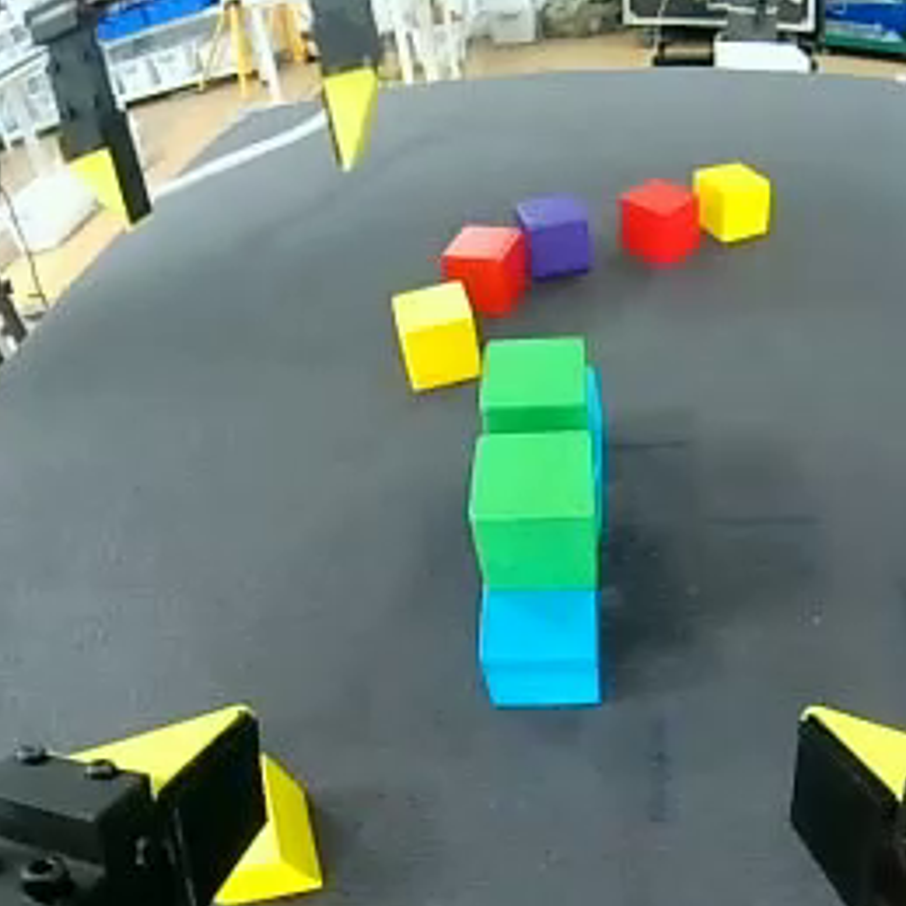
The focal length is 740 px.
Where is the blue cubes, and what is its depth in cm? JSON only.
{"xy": [540, 645], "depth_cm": 18.4}
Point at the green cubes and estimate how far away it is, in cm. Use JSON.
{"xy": [536, 505], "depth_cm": 17.6}
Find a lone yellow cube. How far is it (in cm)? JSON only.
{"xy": [278, 855], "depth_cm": 14.5}
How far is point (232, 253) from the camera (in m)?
0.416
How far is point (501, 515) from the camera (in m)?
0.175
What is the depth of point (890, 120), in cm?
50.3
